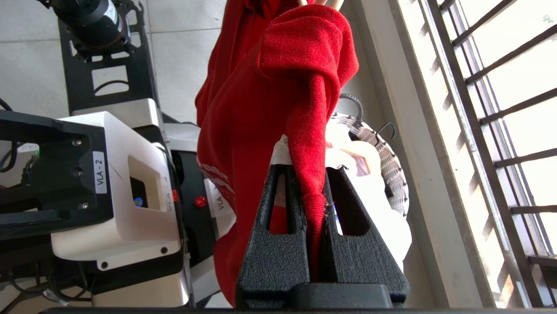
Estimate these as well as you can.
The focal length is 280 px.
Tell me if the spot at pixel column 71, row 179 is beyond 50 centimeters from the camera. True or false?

False

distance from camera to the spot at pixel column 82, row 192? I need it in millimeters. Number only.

279

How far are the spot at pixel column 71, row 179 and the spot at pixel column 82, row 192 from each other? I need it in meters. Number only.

0.016

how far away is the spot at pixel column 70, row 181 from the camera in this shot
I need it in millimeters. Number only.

277

